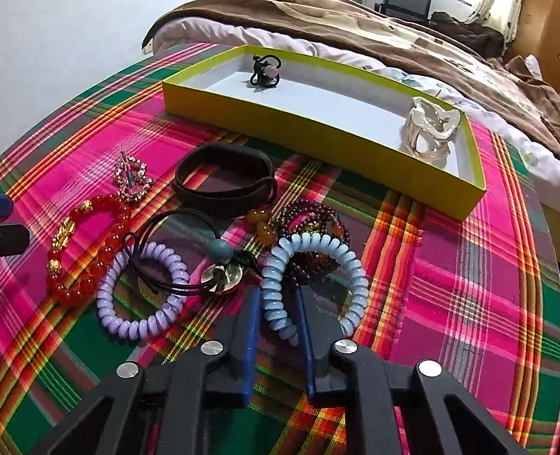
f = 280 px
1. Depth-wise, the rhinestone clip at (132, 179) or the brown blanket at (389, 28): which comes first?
The rhinestone clip.
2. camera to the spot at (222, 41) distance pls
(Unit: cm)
62.5 cm.
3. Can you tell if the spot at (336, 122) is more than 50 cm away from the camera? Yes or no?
No.
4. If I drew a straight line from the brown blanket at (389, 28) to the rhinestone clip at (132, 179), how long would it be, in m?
1.188 m.
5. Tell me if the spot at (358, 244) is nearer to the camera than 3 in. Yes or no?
No.
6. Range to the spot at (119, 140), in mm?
208 mm.
